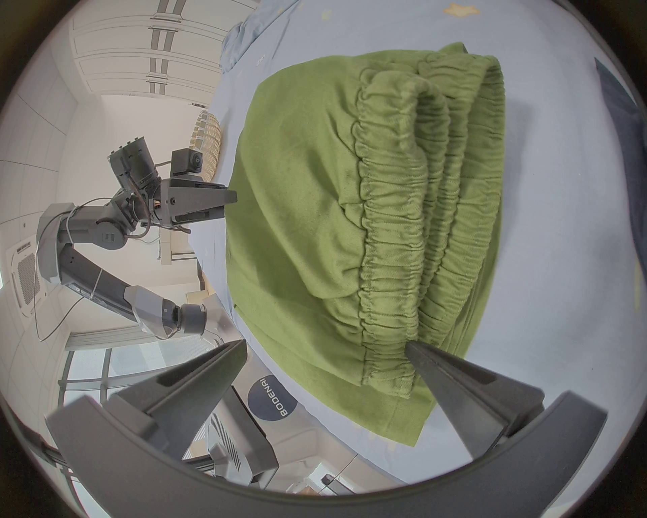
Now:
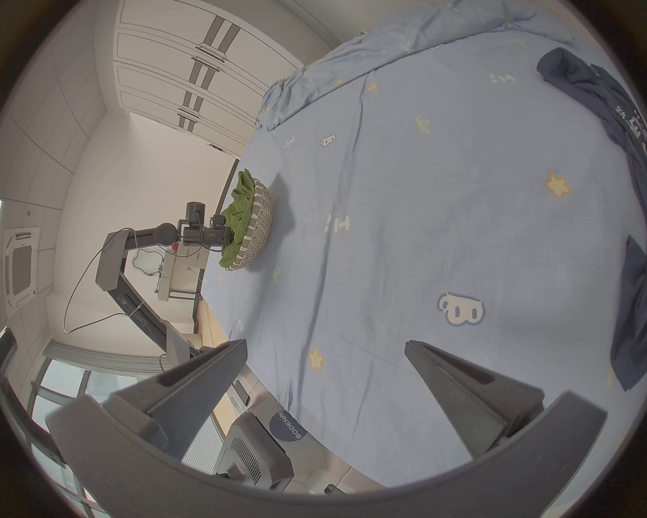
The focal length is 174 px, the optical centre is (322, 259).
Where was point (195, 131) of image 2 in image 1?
[167, 92]
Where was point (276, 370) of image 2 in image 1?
[222, 281]
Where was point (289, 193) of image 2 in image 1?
[230, 118]
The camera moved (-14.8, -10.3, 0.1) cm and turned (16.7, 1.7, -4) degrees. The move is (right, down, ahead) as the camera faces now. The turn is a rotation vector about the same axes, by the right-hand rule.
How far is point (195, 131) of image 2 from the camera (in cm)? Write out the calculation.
Match in image 1: (167, 92)
Lens distortion: too large to triangulate
Depth by eye ≈ 139.5 cm
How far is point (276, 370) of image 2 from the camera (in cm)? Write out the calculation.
Match in image 1: (222, 281)
Lens distortion: too large to triangulate
Depth by eye ≈ 33.1 cm
